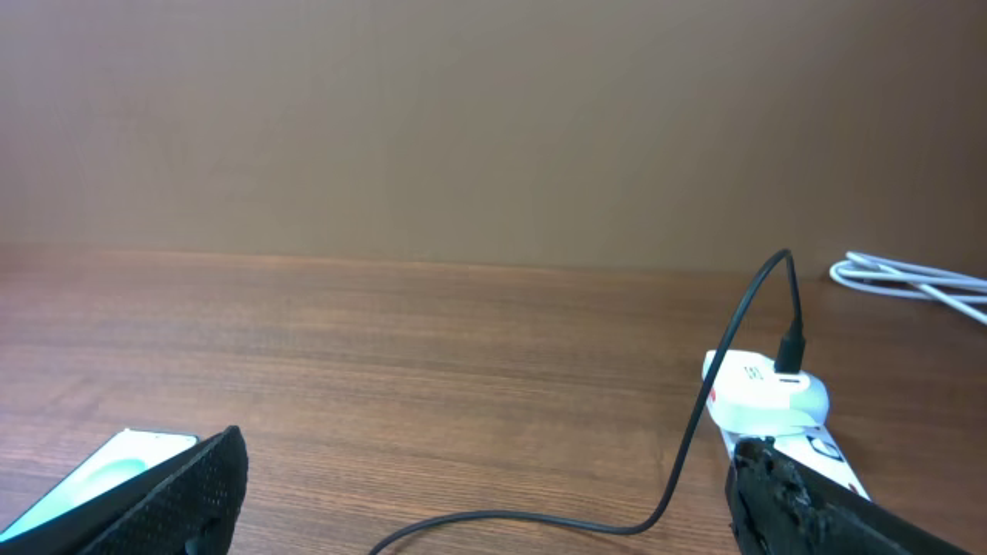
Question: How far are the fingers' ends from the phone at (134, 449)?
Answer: 37.4 cm.

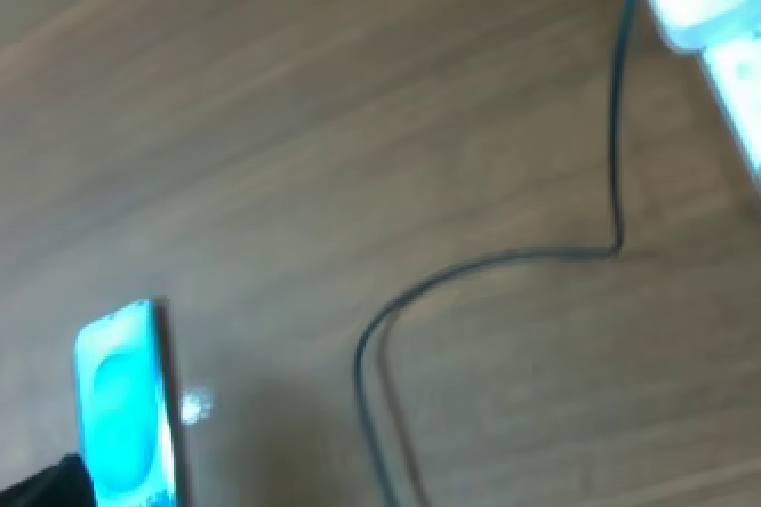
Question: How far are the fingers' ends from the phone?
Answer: 43.0 cm.

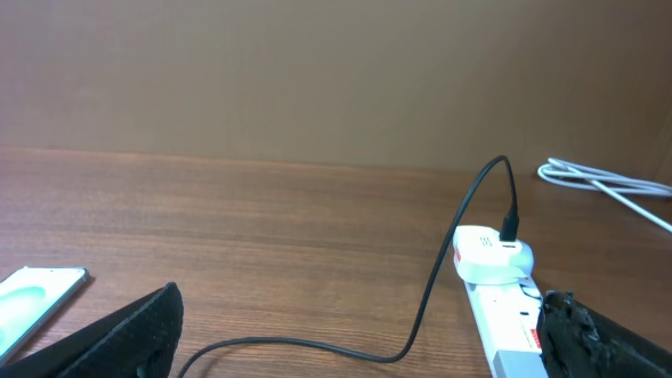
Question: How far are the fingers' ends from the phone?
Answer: 38.5 cm.

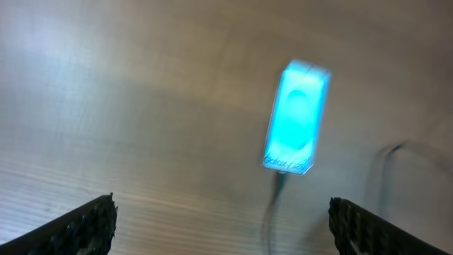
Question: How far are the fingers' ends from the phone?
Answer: 25.4 cm.

